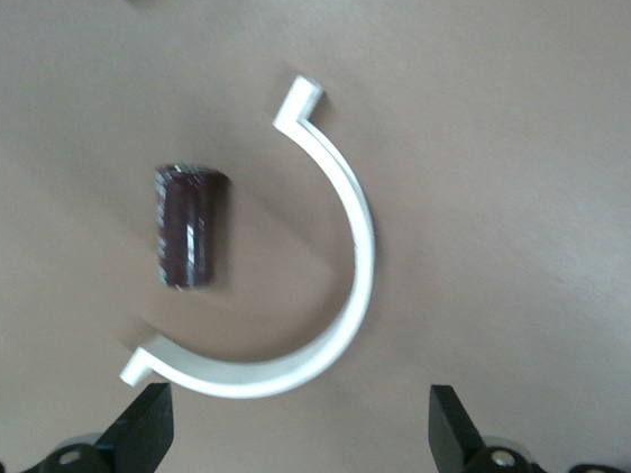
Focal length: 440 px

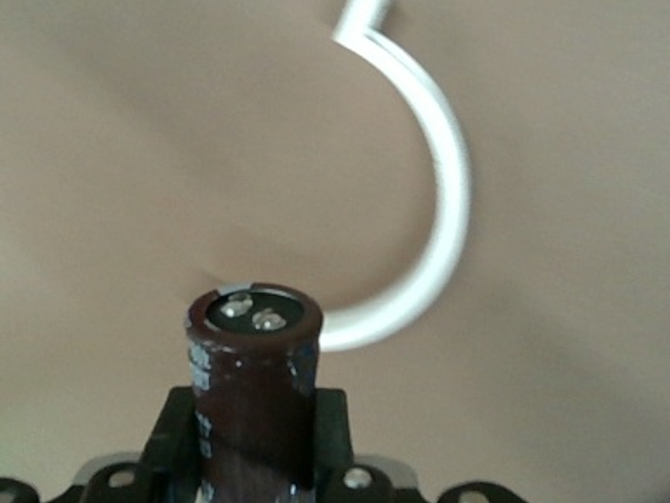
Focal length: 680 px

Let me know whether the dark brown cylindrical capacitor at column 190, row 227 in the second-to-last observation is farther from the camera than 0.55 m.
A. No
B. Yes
A
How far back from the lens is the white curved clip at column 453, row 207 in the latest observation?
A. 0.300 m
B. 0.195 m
A
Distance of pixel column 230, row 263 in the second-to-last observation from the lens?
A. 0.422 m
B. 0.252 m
B
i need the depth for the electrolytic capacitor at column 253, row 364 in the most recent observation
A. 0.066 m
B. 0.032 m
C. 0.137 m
C
